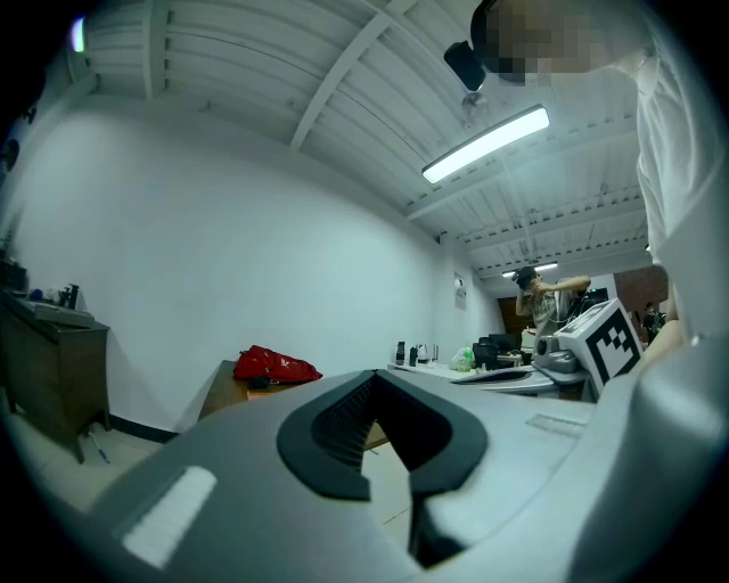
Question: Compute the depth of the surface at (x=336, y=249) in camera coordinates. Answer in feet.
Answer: About 5.1 ft.

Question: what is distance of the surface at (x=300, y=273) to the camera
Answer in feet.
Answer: About 4.3 ft.

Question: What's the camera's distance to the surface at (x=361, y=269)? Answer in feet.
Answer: About 5.6 ft.

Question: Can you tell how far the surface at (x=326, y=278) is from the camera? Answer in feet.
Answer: About 4.8 ft.

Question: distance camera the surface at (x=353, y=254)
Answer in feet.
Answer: About 5.5 ft.

